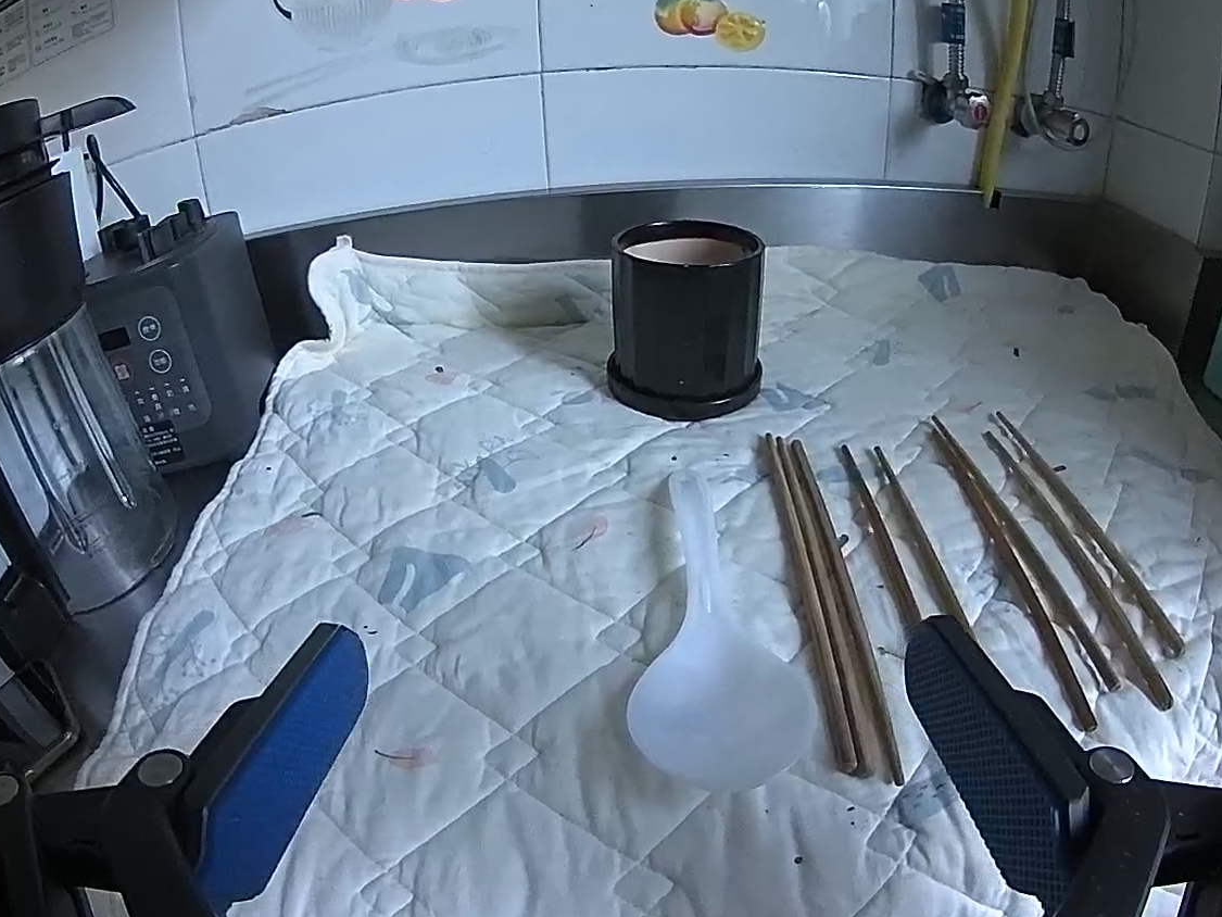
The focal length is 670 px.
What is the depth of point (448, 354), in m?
0.547
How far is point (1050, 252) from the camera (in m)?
0.652
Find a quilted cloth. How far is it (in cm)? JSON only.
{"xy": [437, 545], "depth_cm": 35.7}
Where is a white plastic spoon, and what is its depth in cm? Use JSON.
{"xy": [715, 681], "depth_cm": 28.0}
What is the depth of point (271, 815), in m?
0.070
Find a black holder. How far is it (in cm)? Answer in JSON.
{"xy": [684, 316], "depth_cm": 42.8}
